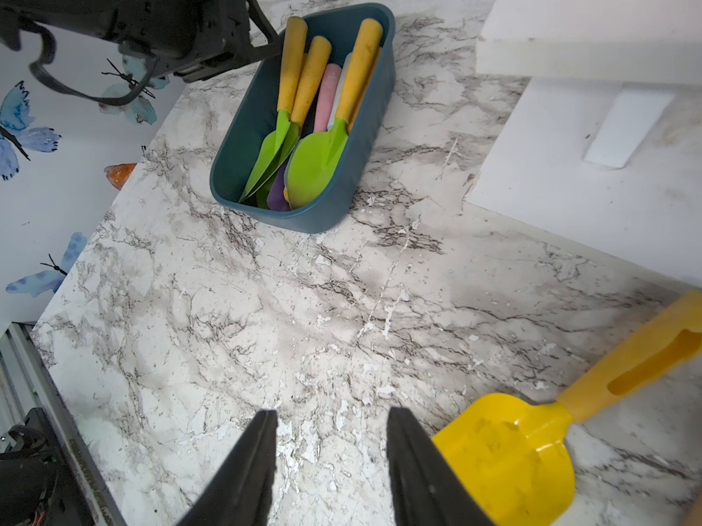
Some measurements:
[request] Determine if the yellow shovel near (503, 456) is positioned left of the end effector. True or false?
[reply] false
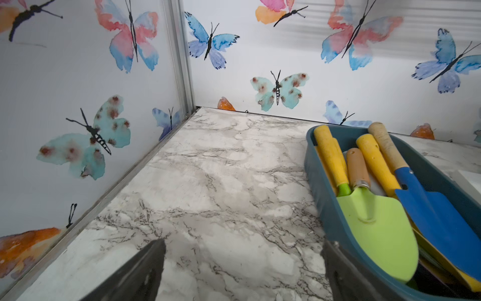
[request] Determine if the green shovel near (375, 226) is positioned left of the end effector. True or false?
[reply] false
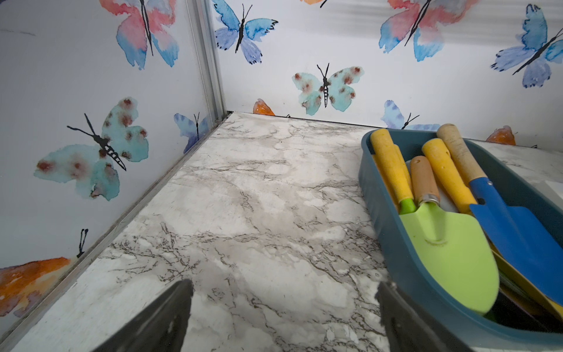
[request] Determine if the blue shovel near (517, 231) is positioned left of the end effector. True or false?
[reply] false
